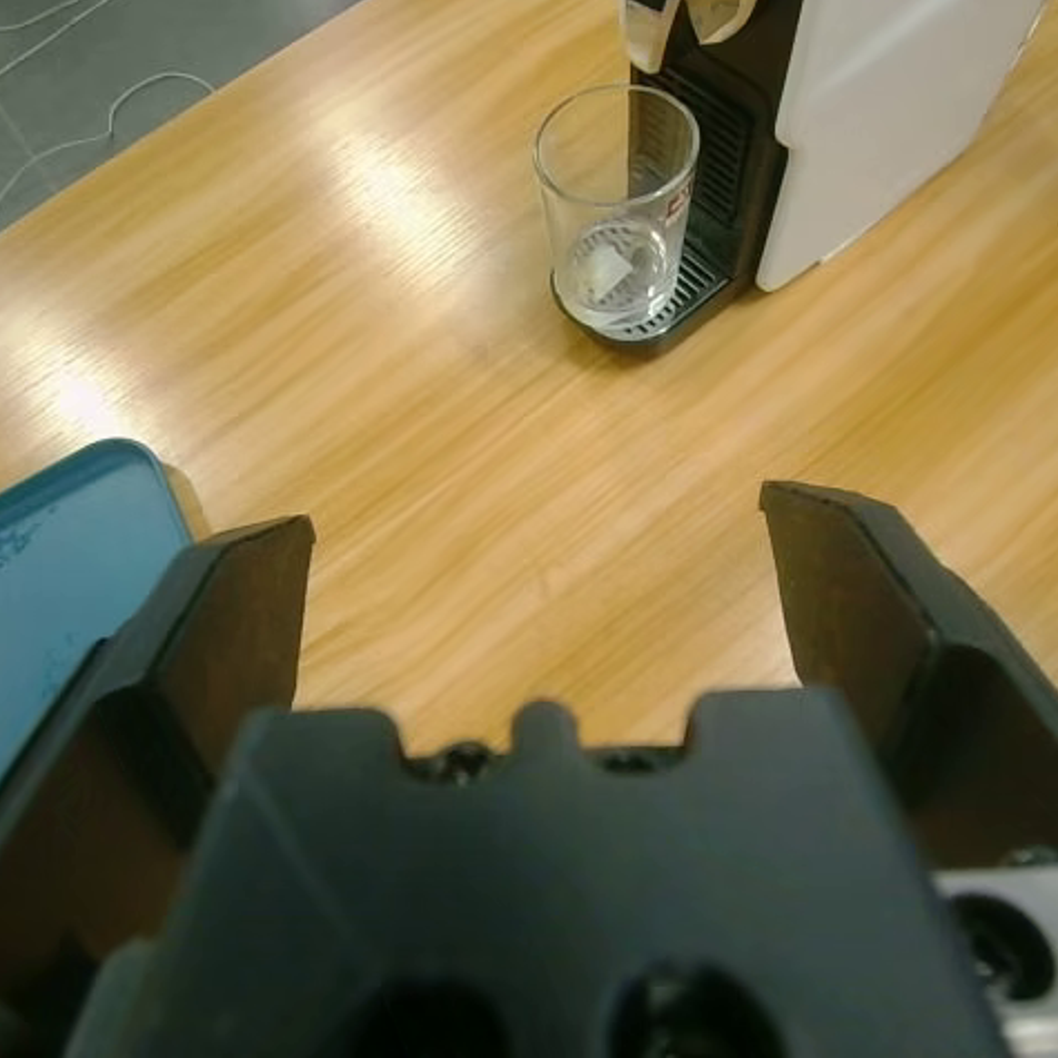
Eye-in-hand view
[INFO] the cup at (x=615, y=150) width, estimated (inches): 2.5
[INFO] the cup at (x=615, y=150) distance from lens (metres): 0.327
